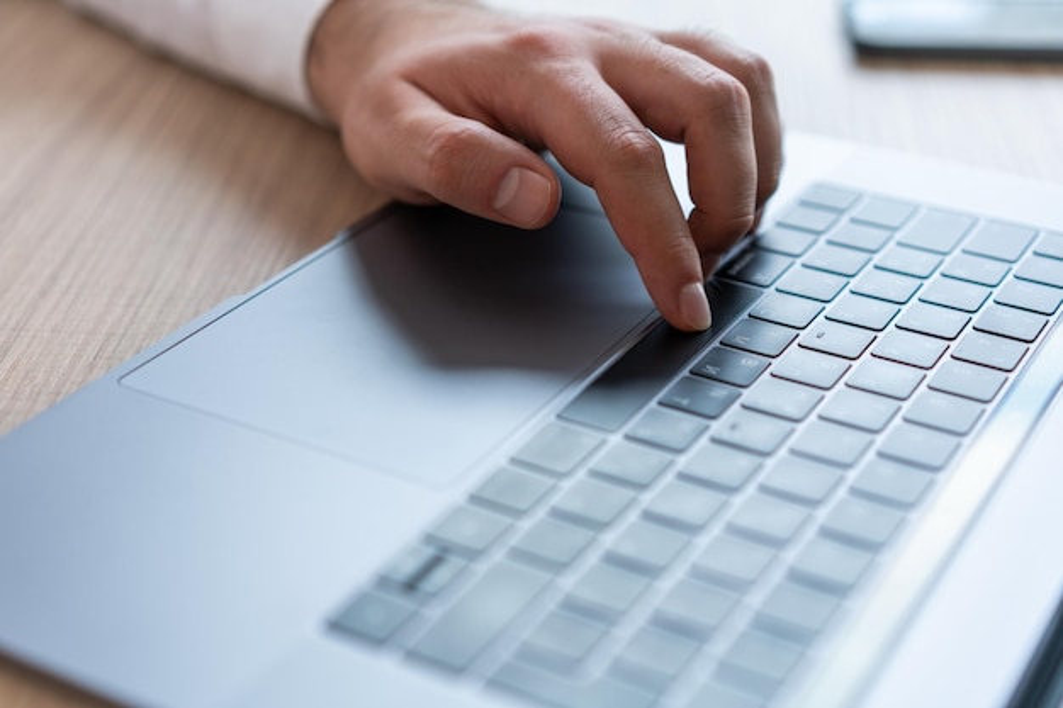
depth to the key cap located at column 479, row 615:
464 mm
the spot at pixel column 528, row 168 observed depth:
624 mm
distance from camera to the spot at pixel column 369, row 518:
498 mm
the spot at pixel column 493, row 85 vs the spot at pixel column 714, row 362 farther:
the spot at pixel column 493, row 85
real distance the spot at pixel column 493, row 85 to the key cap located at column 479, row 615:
253 mm
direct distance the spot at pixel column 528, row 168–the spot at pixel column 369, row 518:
165 mm
